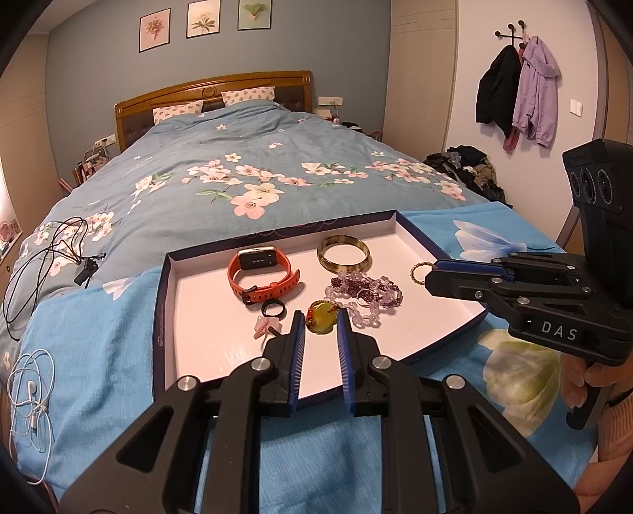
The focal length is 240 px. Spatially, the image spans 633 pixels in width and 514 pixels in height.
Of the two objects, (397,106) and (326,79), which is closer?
(326,79)

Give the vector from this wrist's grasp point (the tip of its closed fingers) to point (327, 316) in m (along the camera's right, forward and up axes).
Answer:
(0.005, -0.004, 0.002)

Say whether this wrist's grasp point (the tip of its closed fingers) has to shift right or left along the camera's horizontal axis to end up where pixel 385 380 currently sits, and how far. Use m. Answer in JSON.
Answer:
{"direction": "right", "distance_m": 0.022}

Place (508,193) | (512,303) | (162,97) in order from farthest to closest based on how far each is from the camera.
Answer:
1. (162,97)
2. (508,193)
3. (512,303)

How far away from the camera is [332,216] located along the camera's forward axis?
49.8 centimetres

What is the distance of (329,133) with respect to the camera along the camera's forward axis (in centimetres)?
122.3

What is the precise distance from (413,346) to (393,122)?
2.60m

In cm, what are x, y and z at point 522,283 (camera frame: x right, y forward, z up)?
(11.2, 9.9, -1.6)

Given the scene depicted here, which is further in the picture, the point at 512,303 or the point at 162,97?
the point at 162,97

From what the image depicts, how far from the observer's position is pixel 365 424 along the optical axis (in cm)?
14.3

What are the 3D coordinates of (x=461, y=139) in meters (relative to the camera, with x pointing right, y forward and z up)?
(1.113, 1.510, 0.900)

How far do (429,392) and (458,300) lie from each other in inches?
8.04

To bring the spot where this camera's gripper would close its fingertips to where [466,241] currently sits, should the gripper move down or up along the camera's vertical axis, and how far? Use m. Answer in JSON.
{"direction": "up", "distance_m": 0.055}

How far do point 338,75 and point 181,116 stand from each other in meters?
1.49

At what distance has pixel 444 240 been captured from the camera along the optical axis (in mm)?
319

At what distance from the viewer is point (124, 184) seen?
674 millimetres

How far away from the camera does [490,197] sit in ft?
4.10

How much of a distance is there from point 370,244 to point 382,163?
2.251 ft

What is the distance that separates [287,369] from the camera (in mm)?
80

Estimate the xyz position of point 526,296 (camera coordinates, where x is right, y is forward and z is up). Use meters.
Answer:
(0.110, 0.093, -0.022)

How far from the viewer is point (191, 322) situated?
0.20m

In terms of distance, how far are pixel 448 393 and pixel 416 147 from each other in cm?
238.9

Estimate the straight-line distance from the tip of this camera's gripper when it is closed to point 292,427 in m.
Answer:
0.09

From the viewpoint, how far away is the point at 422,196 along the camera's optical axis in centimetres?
63.8

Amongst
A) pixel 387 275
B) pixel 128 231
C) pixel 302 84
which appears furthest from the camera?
pixel 302 84

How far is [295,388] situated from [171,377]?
0.474 feet
